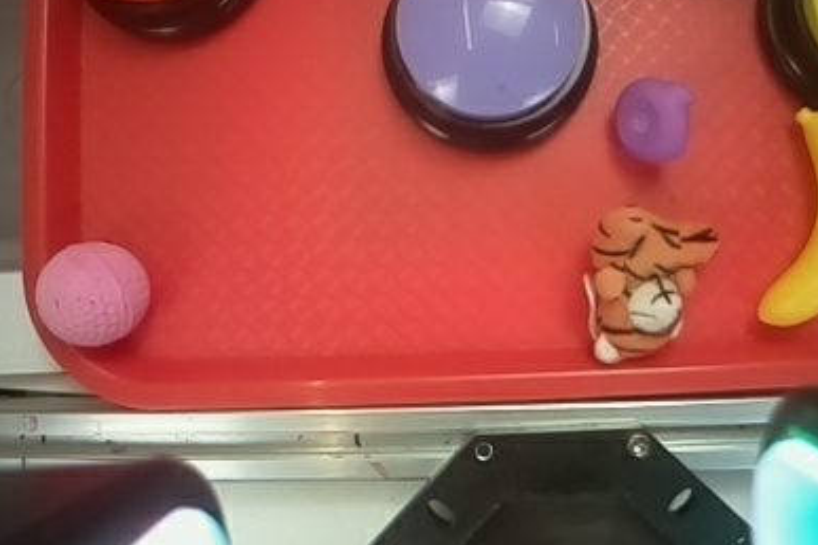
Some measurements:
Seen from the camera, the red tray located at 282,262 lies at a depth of 29.0 centimeters.
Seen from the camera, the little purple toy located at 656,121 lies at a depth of 26.4 centimeters.
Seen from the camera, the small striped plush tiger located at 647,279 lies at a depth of 26.4 centimeters.
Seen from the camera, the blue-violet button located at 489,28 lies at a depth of 25.7 centimeters.
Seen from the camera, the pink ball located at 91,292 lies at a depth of 26.2 centimeters.
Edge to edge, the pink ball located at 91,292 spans 4.3 centimeters.
